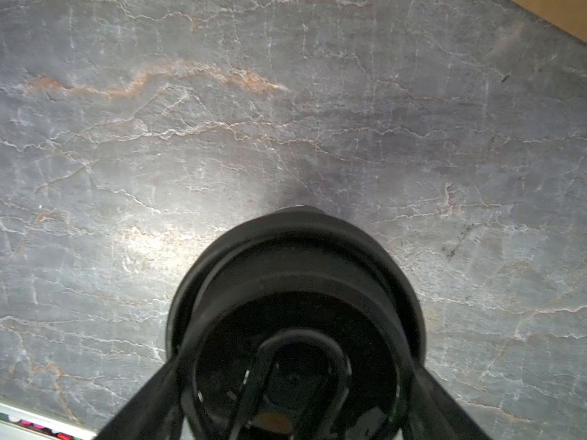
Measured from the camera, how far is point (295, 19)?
0.578ft

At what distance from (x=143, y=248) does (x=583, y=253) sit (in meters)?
0.323

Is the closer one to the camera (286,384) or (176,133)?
(286,384)

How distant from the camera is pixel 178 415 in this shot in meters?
0.089

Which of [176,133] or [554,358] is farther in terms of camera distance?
[554,358]

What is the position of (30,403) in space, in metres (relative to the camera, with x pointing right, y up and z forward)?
(-0.222, -0.144, 0.240)

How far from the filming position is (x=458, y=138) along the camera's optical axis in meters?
0.192

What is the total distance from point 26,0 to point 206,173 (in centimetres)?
15.1

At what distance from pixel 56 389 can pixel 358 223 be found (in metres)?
0.279

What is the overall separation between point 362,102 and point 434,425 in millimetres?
168

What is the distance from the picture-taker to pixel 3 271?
0.215 metres

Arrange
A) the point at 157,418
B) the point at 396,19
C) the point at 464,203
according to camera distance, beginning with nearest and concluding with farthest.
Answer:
the point at 157,418 < the point at 396,19 < the point at 464,203

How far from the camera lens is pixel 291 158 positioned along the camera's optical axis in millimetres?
195

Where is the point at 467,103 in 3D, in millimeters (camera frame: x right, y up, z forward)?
(116, 73, 187)

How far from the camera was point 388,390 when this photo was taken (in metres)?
0.084

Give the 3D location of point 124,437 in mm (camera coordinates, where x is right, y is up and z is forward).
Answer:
(-37, -44, 63)

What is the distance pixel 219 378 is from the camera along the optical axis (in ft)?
0.275

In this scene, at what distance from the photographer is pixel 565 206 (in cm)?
20.2

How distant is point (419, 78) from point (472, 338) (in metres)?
0.187

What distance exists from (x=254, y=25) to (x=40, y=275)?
9.18 inches

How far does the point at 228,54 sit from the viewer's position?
18.1cm

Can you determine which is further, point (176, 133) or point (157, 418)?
point (176, 133)

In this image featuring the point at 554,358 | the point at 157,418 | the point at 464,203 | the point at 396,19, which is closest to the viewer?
the point at 157,418
